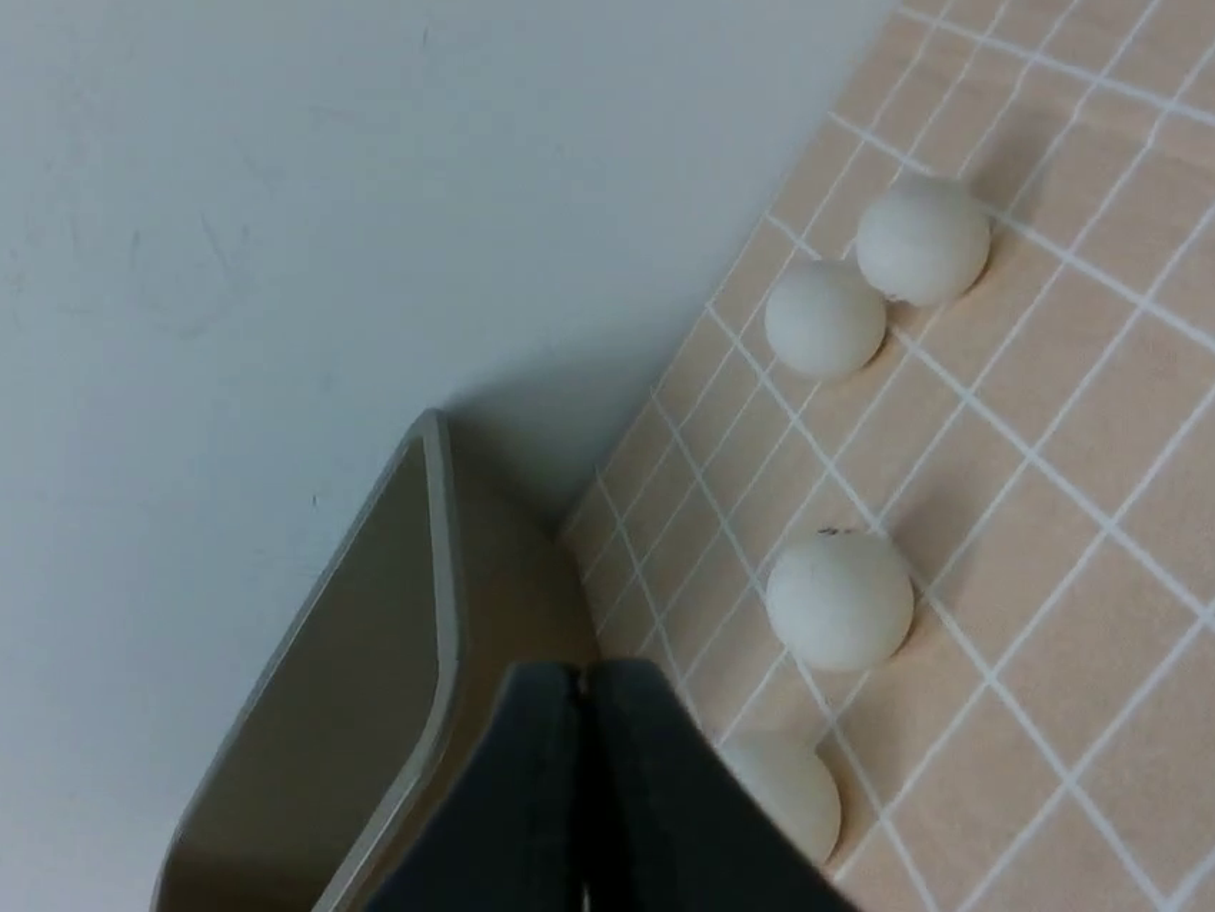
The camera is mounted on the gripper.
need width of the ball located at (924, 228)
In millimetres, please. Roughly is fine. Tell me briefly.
About 39 mm.
